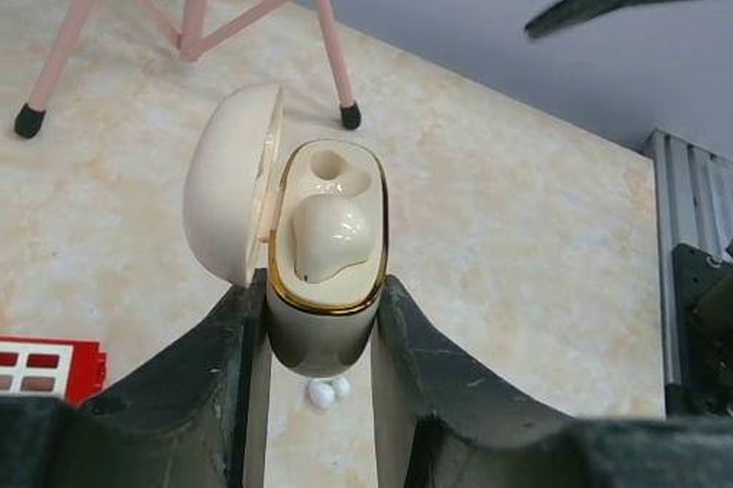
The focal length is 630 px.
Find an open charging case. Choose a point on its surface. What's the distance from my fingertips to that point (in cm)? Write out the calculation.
Where the fingertips would meet: at (318, 291), depth: about 14.9 cm
Open charging case: at (328, 225), depth: about 11.5 cm
Forward = object depth - fingertip depth = 11.5 - 14.9 = -3.4 cm
Right of the fingertips: about 0.2 cm
Down from the fingertips: about -1.7 cm
Total distance = sqrt(forward^2 + right^2 + down^2) = sqrt((-3.4)^2 + 0.2^2 + (-1.7)^2) = 3.8 cm
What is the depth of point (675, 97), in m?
0.742
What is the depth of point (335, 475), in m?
0.381
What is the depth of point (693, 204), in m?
0.683
